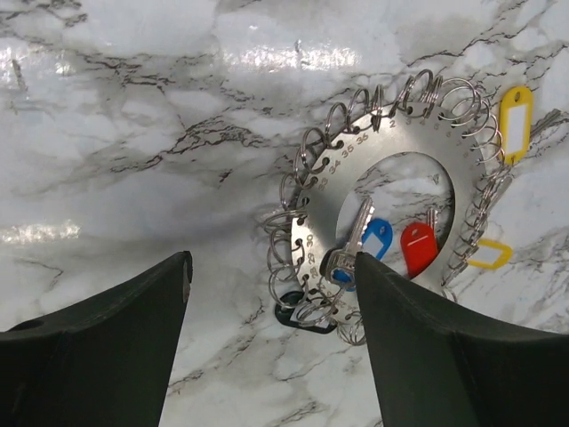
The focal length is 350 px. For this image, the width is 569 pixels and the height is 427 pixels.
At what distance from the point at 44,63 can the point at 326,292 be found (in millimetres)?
173

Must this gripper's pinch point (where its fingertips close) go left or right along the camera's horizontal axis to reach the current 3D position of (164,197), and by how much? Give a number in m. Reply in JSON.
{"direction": "left", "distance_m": 0.049}

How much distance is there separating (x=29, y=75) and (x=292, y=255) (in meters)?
0.138

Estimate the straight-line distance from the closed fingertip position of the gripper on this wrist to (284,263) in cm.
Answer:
4.7

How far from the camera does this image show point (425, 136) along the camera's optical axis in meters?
0.197

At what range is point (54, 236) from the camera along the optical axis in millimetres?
146

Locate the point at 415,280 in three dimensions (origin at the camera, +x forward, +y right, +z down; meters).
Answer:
(0.230, 0.085, 0.042)

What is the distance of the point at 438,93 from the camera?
0.193 meters

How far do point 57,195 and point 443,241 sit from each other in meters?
0.224

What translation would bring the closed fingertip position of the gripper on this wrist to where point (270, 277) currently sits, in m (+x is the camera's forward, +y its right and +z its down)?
(0.045, -0.003, 0.015)

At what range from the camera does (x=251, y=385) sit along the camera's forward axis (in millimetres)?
218

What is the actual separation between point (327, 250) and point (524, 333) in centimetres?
13.3

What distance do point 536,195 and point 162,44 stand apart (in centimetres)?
27.2

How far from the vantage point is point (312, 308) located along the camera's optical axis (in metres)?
0.210

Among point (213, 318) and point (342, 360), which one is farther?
point (342, 360)

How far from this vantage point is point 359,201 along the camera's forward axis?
20.0cm

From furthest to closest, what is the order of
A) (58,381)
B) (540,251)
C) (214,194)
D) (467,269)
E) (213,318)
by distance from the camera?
(540,251) → (467,269) → (213,318) → (214,194) → (58,381)

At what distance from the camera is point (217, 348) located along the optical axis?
0.198 metres

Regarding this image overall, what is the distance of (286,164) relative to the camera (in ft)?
0.573

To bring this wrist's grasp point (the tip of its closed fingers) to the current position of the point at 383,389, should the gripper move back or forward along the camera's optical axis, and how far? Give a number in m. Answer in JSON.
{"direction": "back", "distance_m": 0.037}

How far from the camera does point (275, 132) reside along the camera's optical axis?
0.167 meters

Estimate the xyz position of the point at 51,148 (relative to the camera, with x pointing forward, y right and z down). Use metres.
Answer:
(0.135, -0.092, -0.027)

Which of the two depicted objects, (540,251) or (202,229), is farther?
(540,251)

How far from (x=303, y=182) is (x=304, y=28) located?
7.1 cm

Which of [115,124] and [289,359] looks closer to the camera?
[115,124]

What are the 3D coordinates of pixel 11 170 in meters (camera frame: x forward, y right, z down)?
(0.133, -0.106, -0.018)

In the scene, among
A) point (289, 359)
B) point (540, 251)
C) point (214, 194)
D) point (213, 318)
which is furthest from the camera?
point (540, 251)
